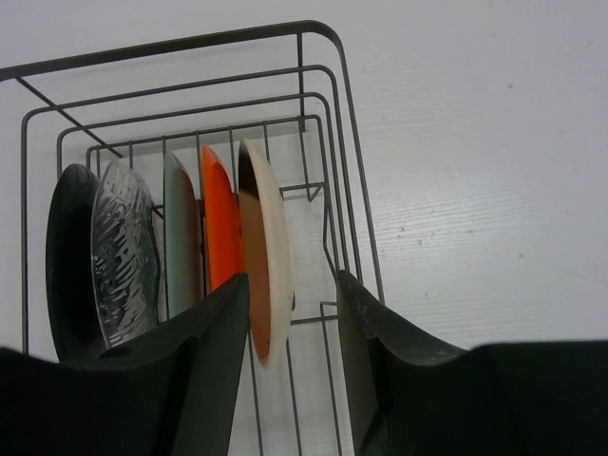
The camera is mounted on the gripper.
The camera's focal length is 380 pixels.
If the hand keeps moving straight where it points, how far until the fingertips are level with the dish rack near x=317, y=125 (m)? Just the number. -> 0.212
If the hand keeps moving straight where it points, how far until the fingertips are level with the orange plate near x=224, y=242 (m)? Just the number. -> 0.042
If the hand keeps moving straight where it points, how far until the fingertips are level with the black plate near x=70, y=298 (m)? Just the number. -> 0.019
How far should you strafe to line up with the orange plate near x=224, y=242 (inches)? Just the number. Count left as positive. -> +1.5
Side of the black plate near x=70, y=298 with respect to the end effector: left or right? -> left
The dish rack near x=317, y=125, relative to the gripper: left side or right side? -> right
